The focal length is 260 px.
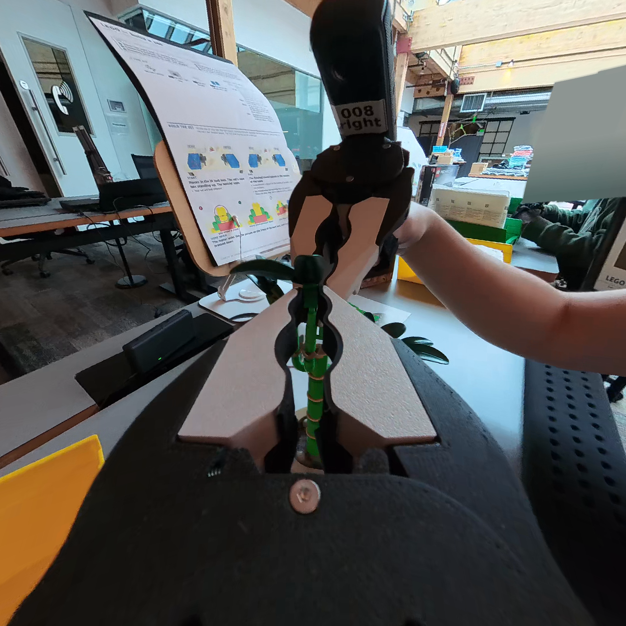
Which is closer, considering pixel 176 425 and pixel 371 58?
pixel 176 425

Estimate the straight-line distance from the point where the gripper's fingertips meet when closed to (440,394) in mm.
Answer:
94

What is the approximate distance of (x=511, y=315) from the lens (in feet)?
1.000

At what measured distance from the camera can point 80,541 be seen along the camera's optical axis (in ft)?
0.157

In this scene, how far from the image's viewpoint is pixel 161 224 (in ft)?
5.124

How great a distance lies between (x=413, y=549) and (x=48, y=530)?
13.85 inches

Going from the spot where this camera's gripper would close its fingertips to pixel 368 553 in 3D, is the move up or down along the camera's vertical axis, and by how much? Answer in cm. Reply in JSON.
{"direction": "down", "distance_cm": 5.4}

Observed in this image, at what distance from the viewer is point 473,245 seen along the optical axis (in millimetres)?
289

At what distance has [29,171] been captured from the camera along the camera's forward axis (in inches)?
119.30

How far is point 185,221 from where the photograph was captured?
0.445 m

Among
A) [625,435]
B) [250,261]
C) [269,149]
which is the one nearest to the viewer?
[250,261]

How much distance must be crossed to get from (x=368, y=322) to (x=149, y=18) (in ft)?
16.615

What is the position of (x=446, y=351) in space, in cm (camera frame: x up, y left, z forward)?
(-7.5, -25.7, 50.8)

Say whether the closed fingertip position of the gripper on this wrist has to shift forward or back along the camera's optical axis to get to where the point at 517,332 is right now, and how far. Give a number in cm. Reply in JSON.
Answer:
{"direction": "forward", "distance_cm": 16.1}

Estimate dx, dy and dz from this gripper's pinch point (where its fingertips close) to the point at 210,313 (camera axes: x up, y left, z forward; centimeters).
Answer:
(-1.6, 23.8, 46.0)

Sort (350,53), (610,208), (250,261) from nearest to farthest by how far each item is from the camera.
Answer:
(250,261) → (350,53) → (610,208)

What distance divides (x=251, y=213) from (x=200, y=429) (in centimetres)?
53.5

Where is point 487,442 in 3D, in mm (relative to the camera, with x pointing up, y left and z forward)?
(-31, -42, 63)

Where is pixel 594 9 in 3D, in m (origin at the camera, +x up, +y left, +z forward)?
(4.429, -4.115, 3.834)

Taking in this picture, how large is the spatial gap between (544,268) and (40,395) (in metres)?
1.266

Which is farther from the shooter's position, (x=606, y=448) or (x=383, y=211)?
(x=606, y=448)

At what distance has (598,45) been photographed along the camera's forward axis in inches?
169.13

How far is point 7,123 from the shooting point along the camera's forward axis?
2.803 m

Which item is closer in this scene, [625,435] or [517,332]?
[517,332]

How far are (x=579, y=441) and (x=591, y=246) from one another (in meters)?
0.888

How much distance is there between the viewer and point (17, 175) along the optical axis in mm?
2964

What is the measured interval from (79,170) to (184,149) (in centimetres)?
415.8
